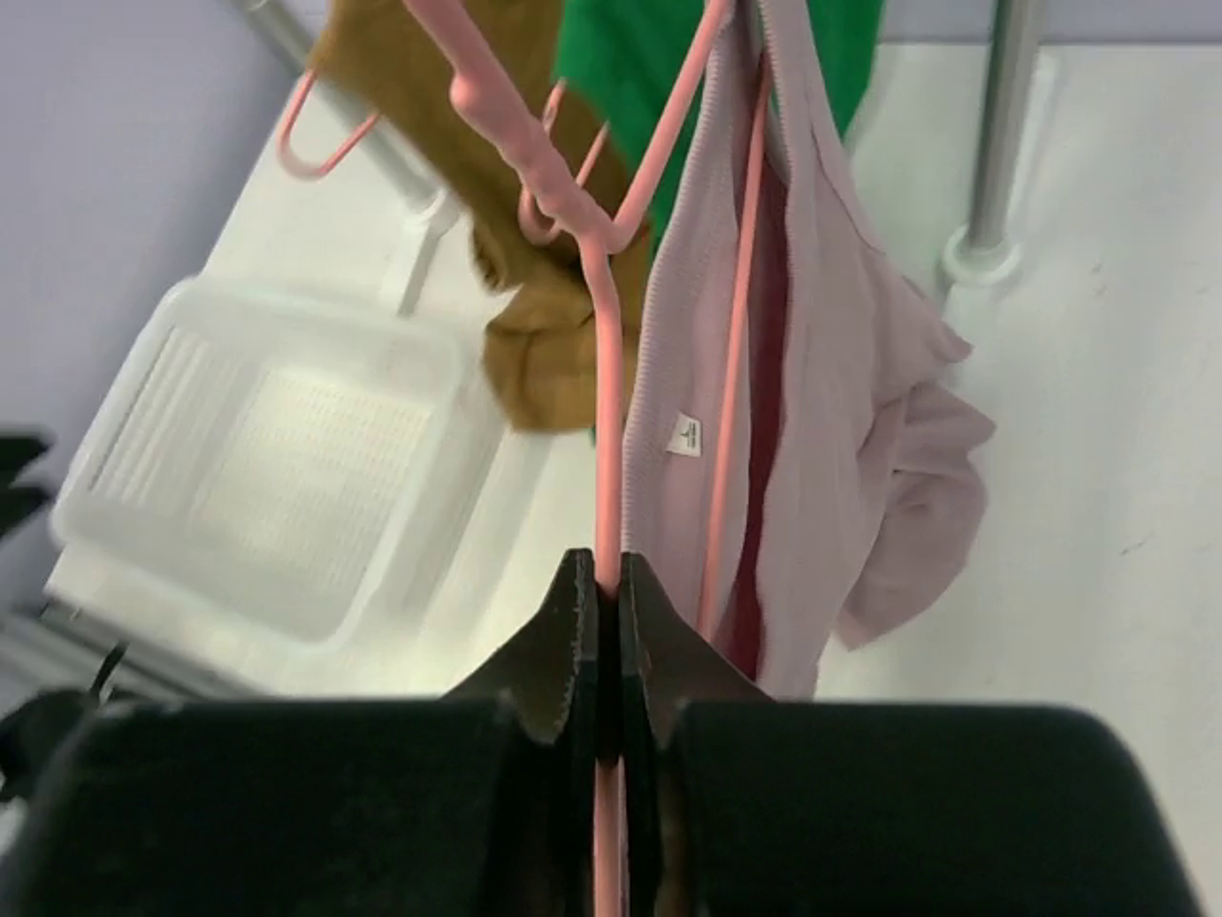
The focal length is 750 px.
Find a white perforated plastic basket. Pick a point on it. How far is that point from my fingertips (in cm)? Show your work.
Where the fingertips would meet: pixel (609, 564), depth: about 14.9 cm
White perforated plastic basket: pixel (287, 453), depth: about 71.7 cm
Ahead = object depth - fingertip depth = 71.7 - 14.9 = 56.8 cm
Right of the fingertips: about -31.7 cm
Down from the fingertips: about -3.2 cm
Straight-line distance = sqrt(ahead^2 + right^2 + down^2) = sqrt(56.8^2 + (-31.7)^2 + (-3.2)^2) = 65.1 cm
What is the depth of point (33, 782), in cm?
50.3
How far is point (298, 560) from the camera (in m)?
0.673
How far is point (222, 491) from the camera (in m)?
0.728
